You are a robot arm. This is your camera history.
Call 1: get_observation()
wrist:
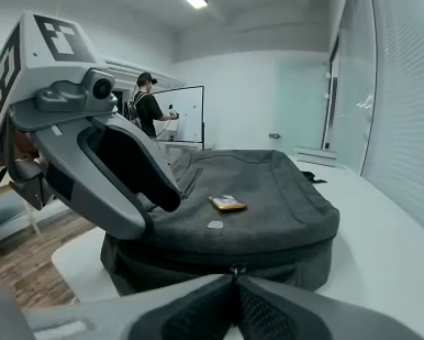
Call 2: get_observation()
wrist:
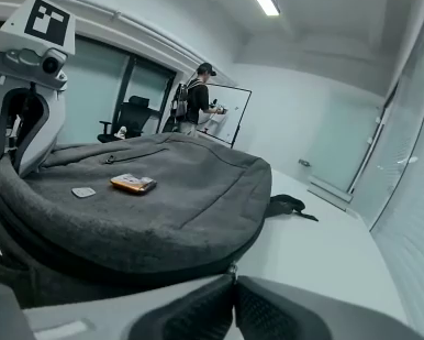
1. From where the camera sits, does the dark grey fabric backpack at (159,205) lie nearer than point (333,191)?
yes
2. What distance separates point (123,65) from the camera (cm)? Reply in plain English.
Looks like 259.3 centimeters.
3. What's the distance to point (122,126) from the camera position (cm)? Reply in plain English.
Roughly 267.8 centimeters from the viewpoint.
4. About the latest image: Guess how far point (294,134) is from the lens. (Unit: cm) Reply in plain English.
About 265.2 centimeters from the camera.
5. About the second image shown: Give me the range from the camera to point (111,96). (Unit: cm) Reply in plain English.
I'd say 266.0 centimeters.
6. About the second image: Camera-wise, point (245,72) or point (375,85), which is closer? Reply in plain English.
Point (375,85).
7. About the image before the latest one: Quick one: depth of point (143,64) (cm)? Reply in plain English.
296.5 centimeters or so.
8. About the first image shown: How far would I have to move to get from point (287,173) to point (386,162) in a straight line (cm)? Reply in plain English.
50.2 centimeters
